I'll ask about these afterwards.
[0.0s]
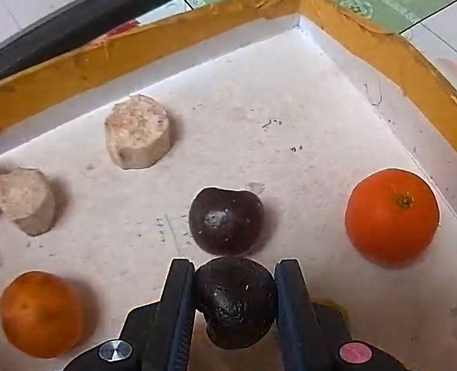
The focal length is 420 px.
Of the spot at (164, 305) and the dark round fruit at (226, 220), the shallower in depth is the spot at (164, 305).
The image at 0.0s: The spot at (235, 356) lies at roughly 142 millimeters from the camera.
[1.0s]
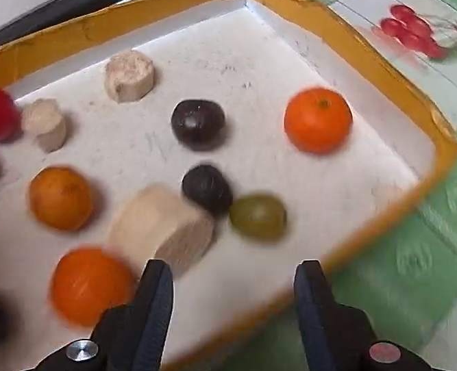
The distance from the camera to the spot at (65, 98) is 235 millimeters.
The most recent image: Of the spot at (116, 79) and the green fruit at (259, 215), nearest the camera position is the green fruit at (259, 215).
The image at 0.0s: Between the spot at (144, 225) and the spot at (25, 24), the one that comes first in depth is the spot at (144, 225).
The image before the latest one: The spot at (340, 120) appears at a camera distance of 185 millimeters.
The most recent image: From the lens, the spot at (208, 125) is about 206 millimeters away.
